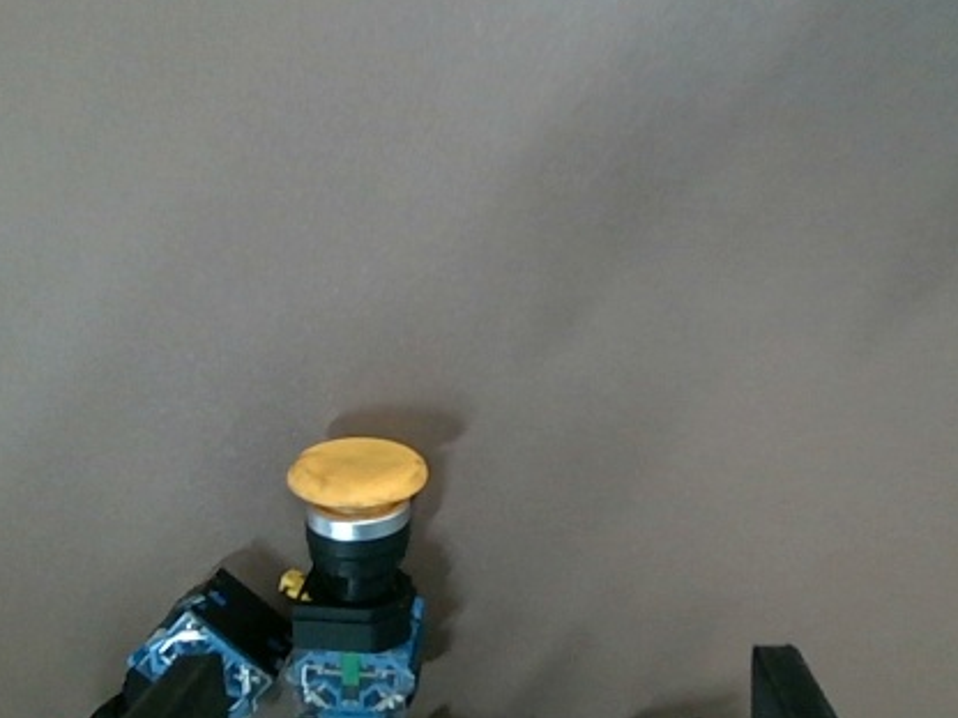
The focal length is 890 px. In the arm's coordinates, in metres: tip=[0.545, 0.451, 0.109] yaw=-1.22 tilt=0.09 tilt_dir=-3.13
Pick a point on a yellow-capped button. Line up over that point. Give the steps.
Yellow-capped button: at (355, 477)
Where the gripper would land: (520, 465)
Offset right in the image ≈ -0.043 m
Offset up in the image ≈ 0.007 m
Image right, in the arm's axes = (cos(yaw), sin(yaw)) = (cos(-1.22), sin(-1.22)) = (0.344, -0.939)
Image up, in the arm's axes = (-sin(yaw), cos(yaw)) = (0.939, 0.344)
Move = offset right × image right + offset up × image up = -0.043 × (0.344, -0.939) + 0.007 × (0.939, 0.344) = (-0.008, 0.043) m
New position = tip + move = (0.545, 0.451) + (-0.008, 0.043) = (0.537, 0.494) m
Length of the move = √((-0.008)² + 0.043²) = 0.044 m
Already lined up (within 0.02 m)? 0.044 ≥ 0.02, so no
